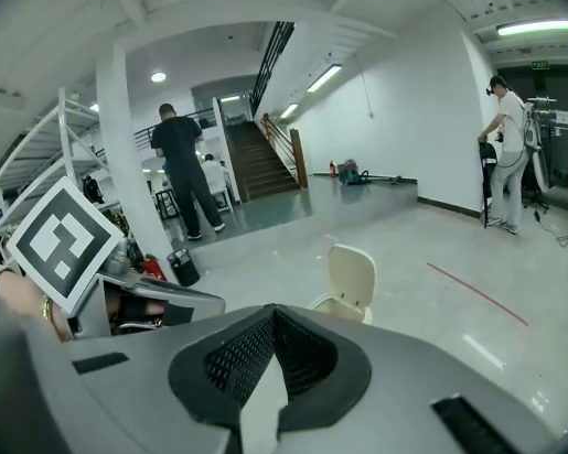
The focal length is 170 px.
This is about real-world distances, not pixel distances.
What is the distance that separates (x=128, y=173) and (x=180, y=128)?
0.687 meters

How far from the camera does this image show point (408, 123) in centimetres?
200.7

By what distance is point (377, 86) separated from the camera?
2.189m

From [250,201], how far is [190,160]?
6.041 ft

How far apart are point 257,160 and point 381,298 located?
428.9 cm

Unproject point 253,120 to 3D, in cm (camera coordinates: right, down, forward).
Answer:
(-122.8, -432.9, 602.9)

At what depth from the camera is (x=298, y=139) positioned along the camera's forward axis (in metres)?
3.329

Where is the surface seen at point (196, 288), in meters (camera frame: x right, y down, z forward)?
(-0.821, 0.583, 1.417)

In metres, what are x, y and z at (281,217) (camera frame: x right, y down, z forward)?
(-0.026, -0.113, 1.992)

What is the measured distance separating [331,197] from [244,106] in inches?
240.01

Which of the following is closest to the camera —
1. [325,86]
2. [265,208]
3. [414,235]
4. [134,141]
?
[134,141]

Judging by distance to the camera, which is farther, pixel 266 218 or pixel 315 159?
pixel 315 159

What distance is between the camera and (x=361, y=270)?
1.626 feet

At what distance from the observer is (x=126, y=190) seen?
110.1cm

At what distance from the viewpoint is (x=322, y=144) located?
4.538 meters

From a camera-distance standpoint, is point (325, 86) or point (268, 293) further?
point (325, 86)

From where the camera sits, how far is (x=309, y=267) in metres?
1.457

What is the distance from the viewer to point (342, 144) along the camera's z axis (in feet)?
12.311

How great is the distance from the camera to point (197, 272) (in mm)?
1574

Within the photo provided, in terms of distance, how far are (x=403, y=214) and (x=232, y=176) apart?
2977 mm

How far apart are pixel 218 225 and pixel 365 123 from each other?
3.292m

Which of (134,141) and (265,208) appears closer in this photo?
(134,141)

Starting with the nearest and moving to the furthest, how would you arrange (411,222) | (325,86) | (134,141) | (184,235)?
(134,141)
(411,222)
(184,235)
(325,86)
